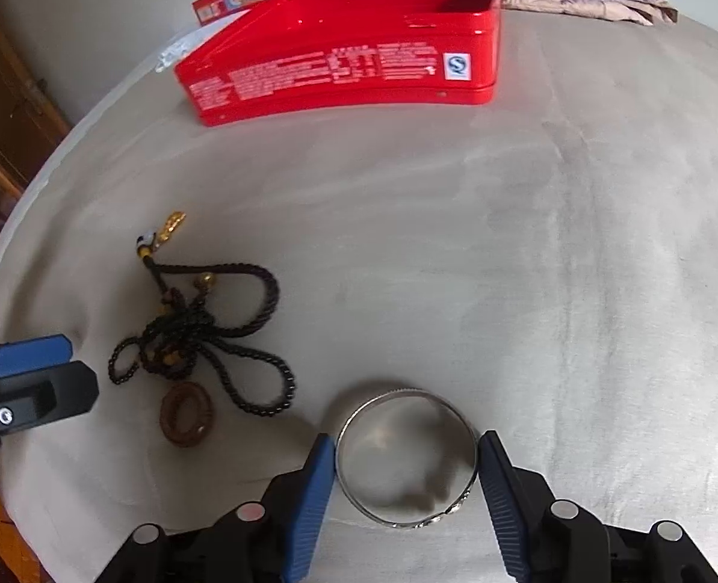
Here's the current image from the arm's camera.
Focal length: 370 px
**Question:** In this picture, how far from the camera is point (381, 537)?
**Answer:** 10.7 cm.

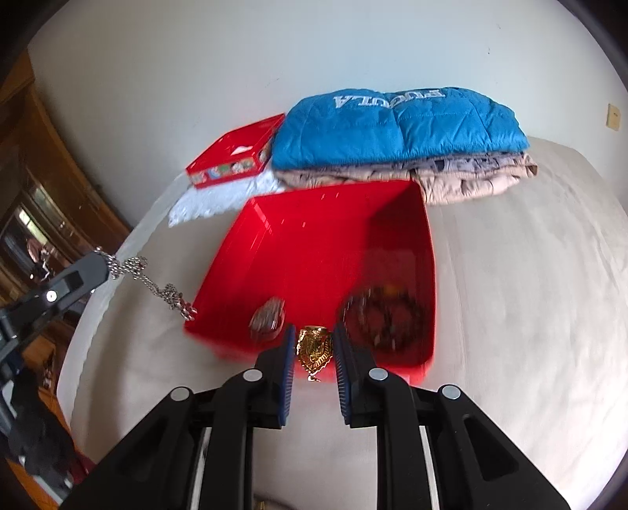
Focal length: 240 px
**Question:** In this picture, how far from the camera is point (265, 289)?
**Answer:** 32.2 cm.

